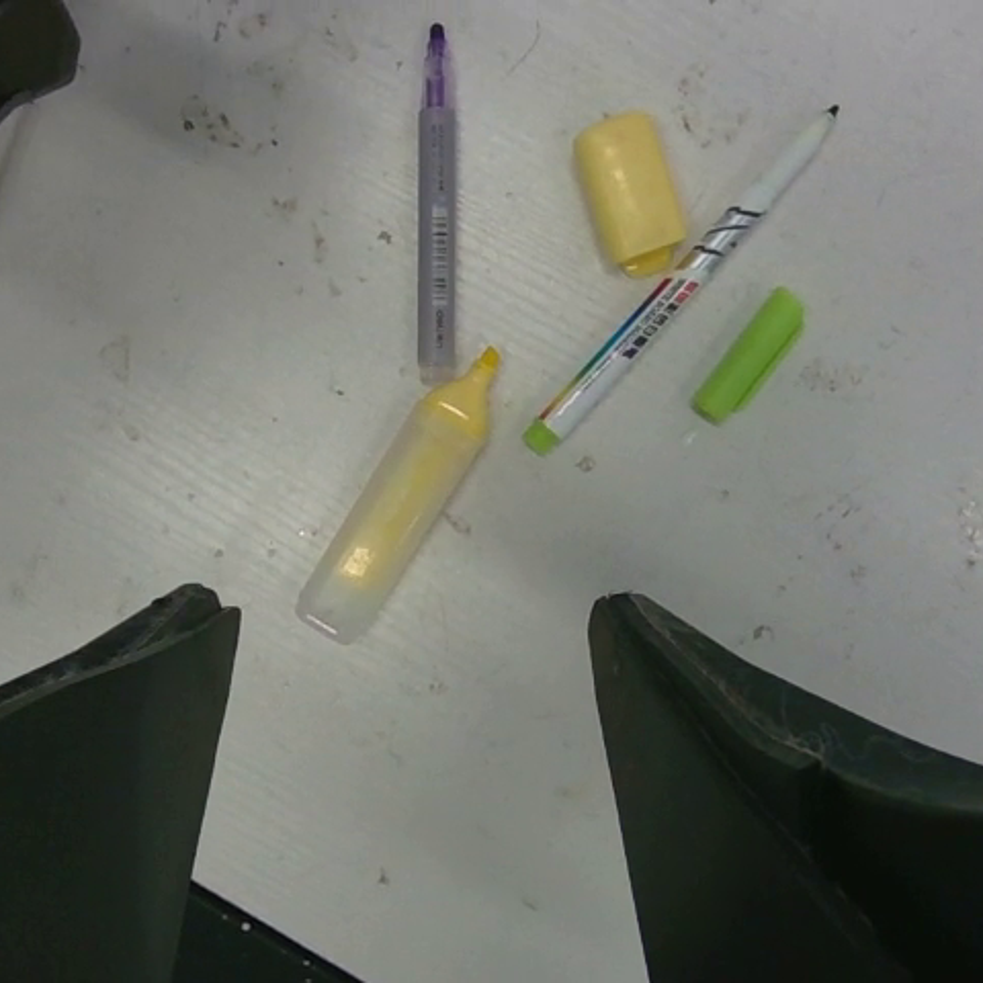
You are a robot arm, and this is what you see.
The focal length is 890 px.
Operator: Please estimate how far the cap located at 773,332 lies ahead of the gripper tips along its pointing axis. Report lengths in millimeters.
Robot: Around 122 millimeters forward.
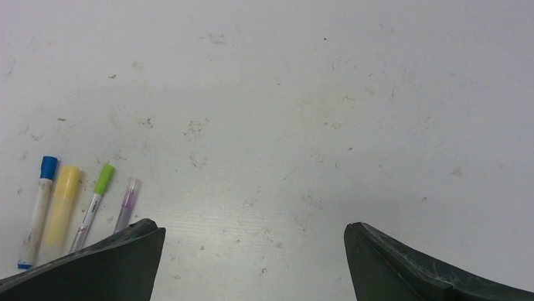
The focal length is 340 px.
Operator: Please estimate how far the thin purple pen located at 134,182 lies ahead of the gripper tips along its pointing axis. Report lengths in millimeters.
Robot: Around 195 millimeters forward.
